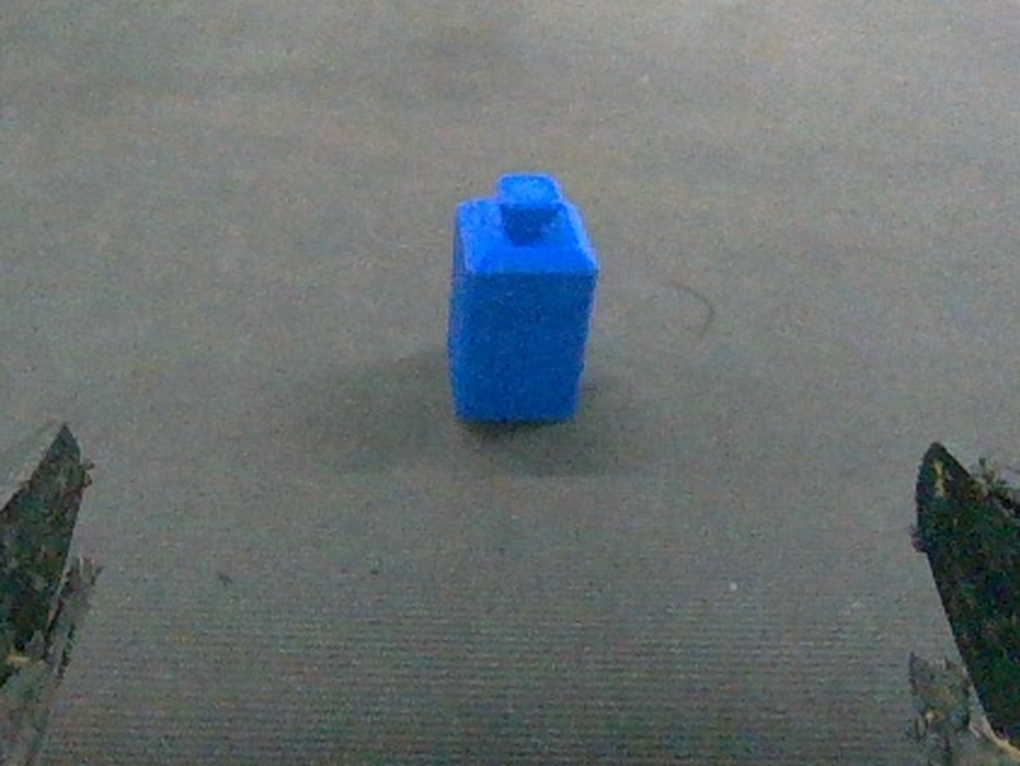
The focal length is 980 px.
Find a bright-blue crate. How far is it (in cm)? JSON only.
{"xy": [524, 282], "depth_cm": 33.3}
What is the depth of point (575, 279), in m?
0.334
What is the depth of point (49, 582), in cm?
9.0
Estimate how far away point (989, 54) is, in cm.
76.4
